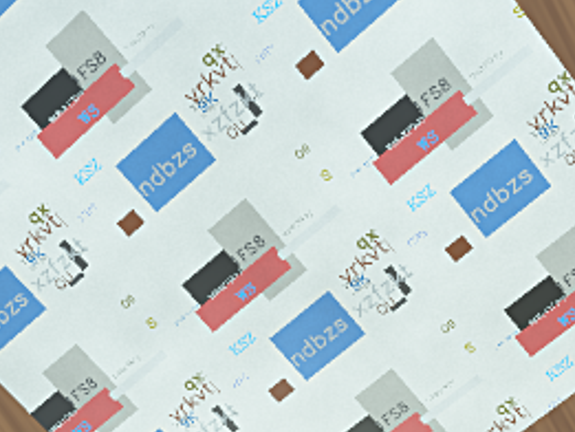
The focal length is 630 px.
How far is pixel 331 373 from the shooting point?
21.4cm

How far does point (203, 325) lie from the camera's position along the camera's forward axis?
0.211m

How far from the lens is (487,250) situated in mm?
210

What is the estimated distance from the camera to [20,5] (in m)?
0.196

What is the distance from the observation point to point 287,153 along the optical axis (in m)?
0.204

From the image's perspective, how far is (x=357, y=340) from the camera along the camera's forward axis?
21.3 cm

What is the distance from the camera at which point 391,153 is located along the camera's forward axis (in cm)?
20.5

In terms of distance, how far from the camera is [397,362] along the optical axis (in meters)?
0.214
